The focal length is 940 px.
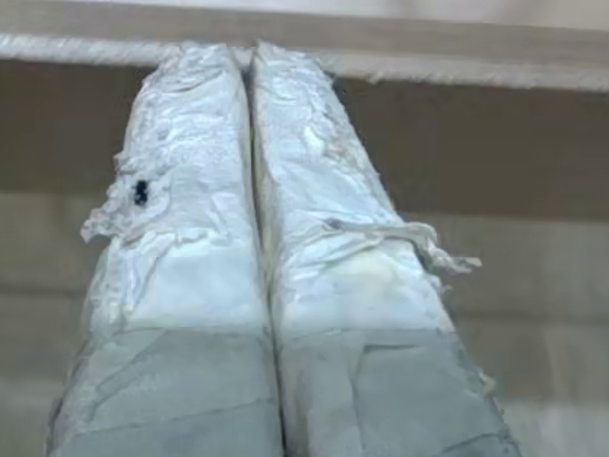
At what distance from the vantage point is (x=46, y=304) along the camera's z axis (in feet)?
2.002

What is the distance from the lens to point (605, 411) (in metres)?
0.667

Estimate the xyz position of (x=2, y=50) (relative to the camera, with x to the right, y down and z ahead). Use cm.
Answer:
(-6.6, -3.9, 19.7)

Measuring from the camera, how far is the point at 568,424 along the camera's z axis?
661 millimetres

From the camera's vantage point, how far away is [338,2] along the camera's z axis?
41.5 cm

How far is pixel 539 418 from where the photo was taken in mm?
659

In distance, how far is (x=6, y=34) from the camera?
7.84 inches

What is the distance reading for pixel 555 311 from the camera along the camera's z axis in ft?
2.190

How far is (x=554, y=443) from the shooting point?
25.94 inches

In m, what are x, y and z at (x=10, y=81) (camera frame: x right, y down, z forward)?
(-0.070, -0.035, 0.216)

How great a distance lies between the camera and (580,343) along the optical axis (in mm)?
668
